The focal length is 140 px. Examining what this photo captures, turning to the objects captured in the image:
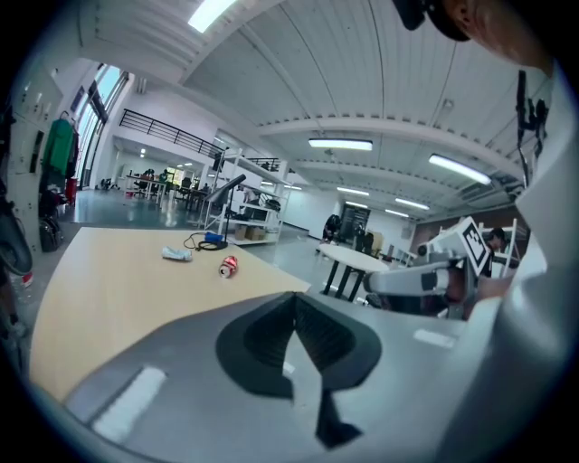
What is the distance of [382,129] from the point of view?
1.467 metres

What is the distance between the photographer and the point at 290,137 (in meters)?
2.788

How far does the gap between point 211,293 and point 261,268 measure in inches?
13.00

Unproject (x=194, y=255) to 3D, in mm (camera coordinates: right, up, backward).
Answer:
(-499, -169, -610)

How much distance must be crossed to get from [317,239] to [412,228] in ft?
13.494

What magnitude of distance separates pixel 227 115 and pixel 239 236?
7.845ft

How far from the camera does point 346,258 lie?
1468 millimetres

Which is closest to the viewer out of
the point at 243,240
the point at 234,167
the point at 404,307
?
the point at 404,307

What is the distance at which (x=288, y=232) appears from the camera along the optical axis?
5.202 metres

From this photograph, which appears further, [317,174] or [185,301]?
[317,174]

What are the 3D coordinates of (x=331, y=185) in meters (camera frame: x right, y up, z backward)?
(1.494, 1.365, -4.842)

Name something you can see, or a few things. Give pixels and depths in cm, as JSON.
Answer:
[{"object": "can", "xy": [229, 265], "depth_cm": 55.7}, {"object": "wrapper", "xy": [177, 256], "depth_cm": 49.9}]

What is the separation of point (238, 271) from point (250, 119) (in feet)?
9.944

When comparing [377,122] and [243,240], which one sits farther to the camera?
[243,240]

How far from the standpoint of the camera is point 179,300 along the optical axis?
0.319 meters

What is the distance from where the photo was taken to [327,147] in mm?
2795

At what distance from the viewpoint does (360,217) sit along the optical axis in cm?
521.1

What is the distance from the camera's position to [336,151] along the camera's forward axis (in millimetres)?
2888
